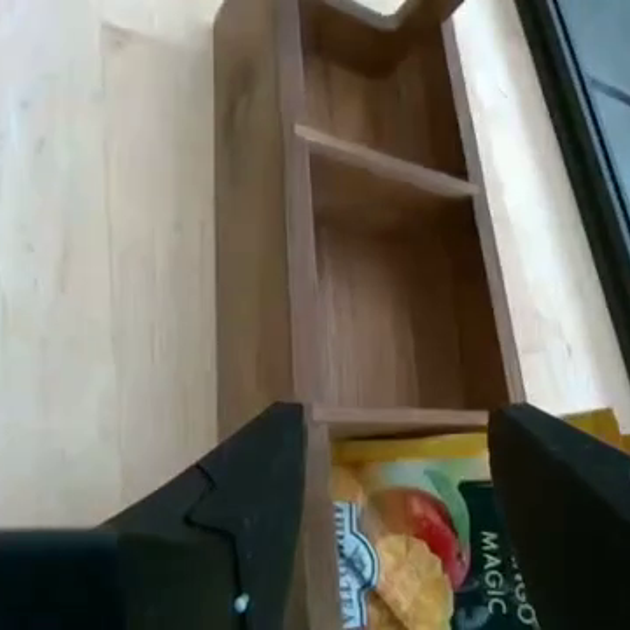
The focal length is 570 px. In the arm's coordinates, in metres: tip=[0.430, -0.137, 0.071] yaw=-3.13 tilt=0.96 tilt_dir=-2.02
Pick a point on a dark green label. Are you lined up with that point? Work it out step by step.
Dark green label: pixel (492, 606)
Where the gripper would land if lowered vertically: (325, 443)
Offset right in the picture ~ 0.046 m
Offset up in the picture ~ -0.034 m
Picture right, in the arm's axes = (cos(yaw), sin(yaw)) = (cos(-3.13), sin(-3.13)) = (-1.000, -0.012)
Picture up, in the arm's axes = (-sin(yaw), cos(yaw)) = (0.012, -1.000)
Move = offset right * picture right + offset up * picture up = 0.046 * (-1.000, -0.012) + (-0.034) * (0.012, -1.000) = (-0.046, 0.033) m
Target = tip + move = (0.430, -0.137) + (-0.046, 0.033) = (0.384, -0.104) m
Length of the move = sqrt((-0.046)**2 + 0.033**2) = 0.057 m
Lined up (within 0.02 m)? 0.057 >= 0.02, so no
